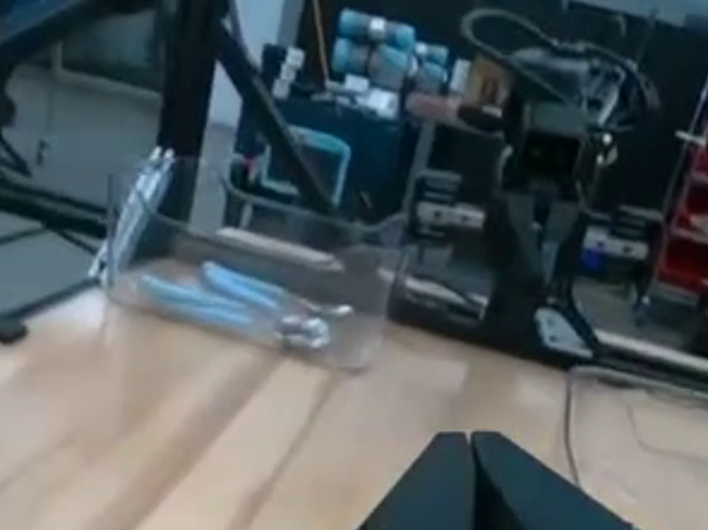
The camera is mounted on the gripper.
Prompt: Need depth of the surface at (445, 320) from the camera. A rough figure will do.
Response: 0.75 metres

Prompt: How far is the surface at (265, 17) from me, looking through this camera? A rough figure will do.
Response: 4.05 metres

Prompt: Camera-to-surface at (339, 41) range? A rough figure will do.
Response: 2.69 metres

Prompt: Which is at less depth: the surface at (550, 176) or the surface at (181, 413)?
Response: The surface at (181, 413)

Prompt: Distance of the surface at (37, 339) from the lens? A rough figure will do.
Response: 0.54 metres

